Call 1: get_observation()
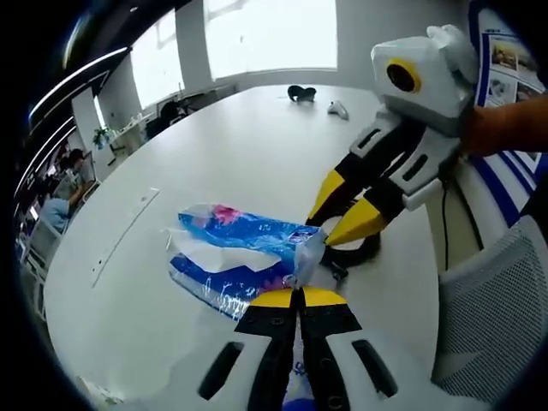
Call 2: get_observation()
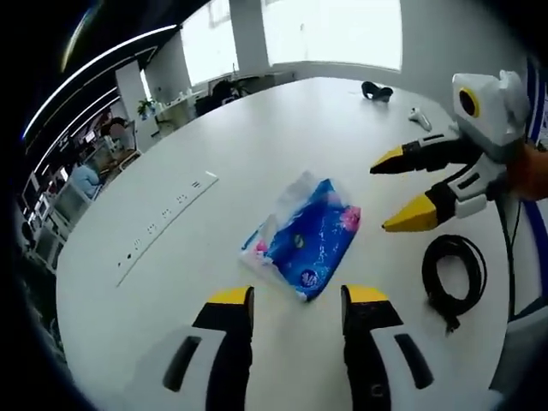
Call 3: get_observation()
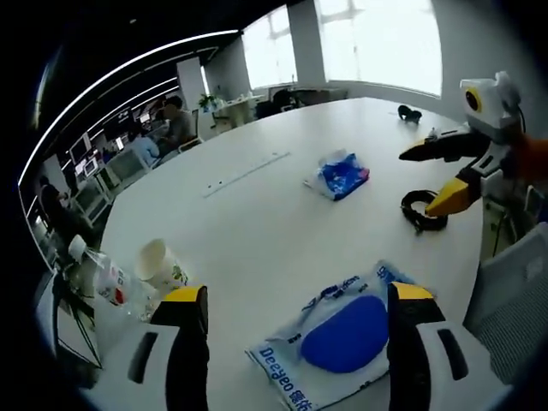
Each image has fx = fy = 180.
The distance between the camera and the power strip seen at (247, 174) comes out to 48.6 cm.
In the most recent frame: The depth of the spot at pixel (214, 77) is 431.3 cm.
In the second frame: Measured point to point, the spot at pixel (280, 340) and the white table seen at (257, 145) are 38.5 cm apart.
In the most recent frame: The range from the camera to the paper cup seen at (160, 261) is 18.9 cm.
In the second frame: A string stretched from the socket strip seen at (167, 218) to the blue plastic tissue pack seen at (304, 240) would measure 25.0 cm.
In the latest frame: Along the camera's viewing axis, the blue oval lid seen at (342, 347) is 15.1 cm out.
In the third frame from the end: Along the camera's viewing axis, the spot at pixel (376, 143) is 13.1 cm out.
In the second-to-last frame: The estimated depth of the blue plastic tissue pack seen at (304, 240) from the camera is 20.0 cm.
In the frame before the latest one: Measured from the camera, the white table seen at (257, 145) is 40.1 cm away.
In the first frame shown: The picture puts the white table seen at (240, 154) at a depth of 42.8 cm.
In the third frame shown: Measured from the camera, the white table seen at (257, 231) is 31.9 cm away.
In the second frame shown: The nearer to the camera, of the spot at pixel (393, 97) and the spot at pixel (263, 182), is the spot at pixel (263, 182).
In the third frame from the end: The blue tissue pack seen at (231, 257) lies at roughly 11.9 cm from the camera.
